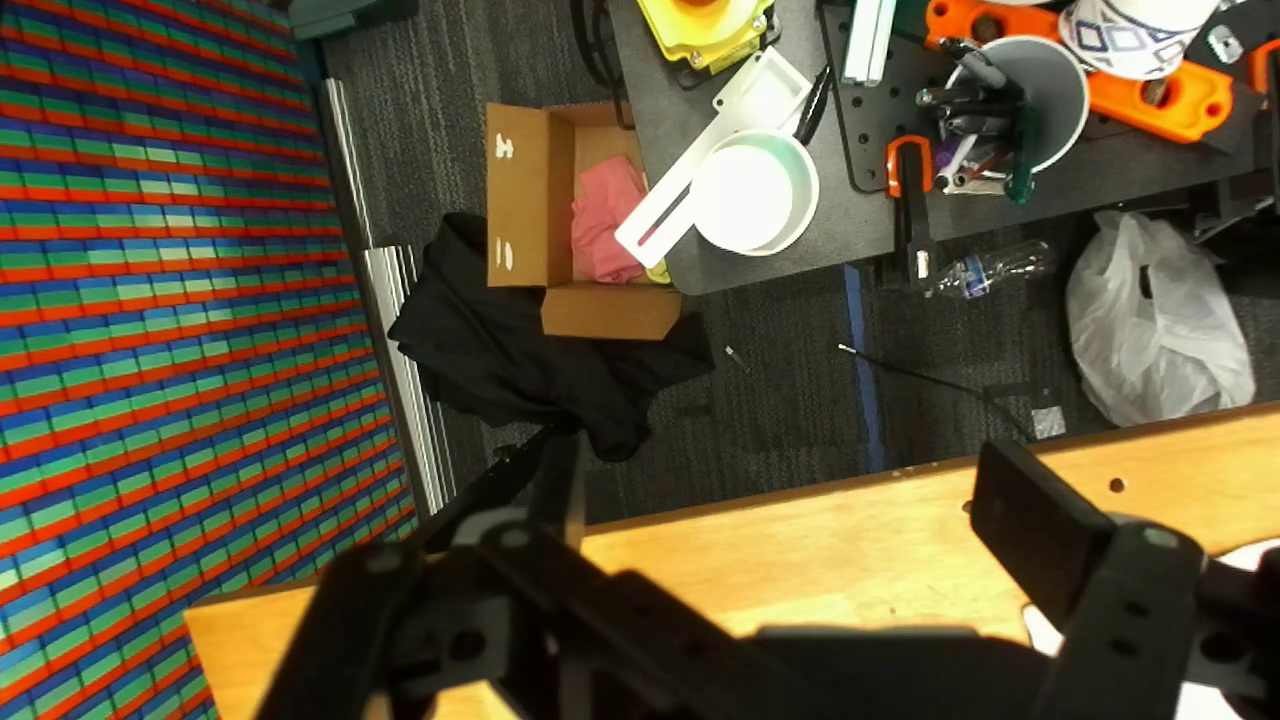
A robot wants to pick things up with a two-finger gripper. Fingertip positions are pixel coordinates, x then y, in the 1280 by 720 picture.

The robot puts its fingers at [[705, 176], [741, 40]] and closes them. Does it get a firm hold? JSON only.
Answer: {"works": false, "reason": "finger_hits_object"}

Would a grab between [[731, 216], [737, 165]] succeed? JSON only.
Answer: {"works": false, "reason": "too_narrow"}

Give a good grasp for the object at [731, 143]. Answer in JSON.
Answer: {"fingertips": [[749, 262], [752, 121]]}

